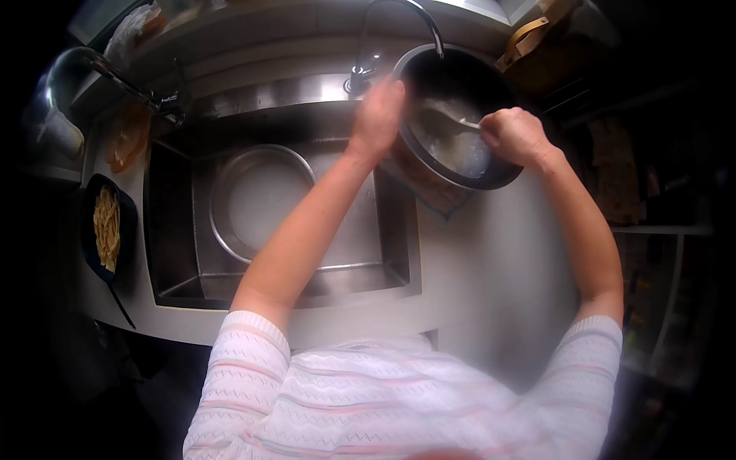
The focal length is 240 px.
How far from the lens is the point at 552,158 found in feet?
0.68

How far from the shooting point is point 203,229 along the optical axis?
53.0 centimetres

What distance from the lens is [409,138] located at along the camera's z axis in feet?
0.87

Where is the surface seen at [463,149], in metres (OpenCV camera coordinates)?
(0.165, -0.131, 0.389)

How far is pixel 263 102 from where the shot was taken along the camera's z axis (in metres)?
0.64

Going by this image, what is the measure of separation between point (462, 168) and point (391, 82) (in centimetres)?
21.2

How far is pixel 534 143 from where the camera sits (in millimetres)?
216

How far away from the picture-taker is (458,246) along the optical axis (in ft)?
1.42

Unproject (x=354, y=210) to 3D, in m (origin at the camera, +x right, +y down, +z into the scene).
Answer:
(-0.044, -0.029, 0.599)

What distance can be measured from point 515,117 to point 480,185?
10.2cm

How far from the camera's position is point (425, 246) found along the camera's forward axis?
1.415 ft

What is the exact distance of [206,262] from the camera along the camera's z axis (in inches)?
20.86

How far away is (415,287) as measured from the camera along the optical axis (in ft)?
1.41

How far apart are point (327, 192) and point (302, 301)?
228mm

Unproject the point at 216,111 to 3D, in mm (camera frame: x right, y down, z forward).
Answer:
(-535, -380, 617)
